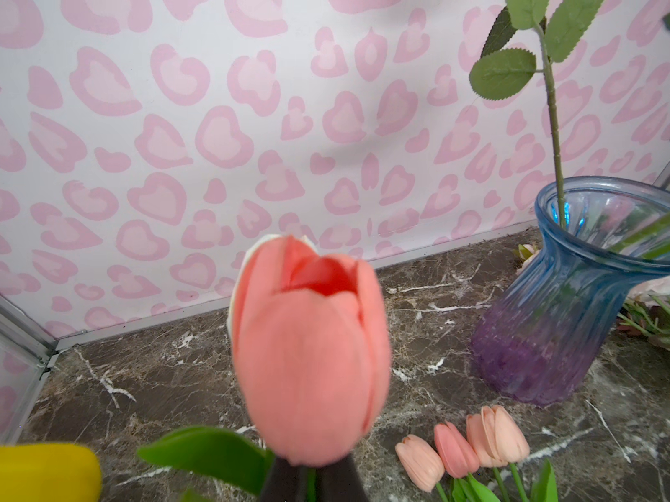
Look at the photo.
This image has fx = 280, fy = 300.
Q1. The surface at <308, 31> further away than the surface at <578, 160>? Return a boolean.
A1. false

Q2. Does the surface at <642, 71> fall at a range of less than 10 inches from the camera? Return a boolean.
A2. false

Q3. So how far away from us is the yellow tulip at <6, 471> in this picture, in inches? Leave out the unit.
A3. 2.2

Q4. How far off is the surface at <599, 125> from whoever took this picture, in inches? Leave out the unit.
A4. 19.4

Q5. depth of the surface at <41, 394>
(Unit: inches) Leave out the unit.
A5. 14.8

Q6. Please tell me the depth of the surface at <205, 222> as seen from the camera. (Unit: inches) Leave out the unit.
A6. 15.9

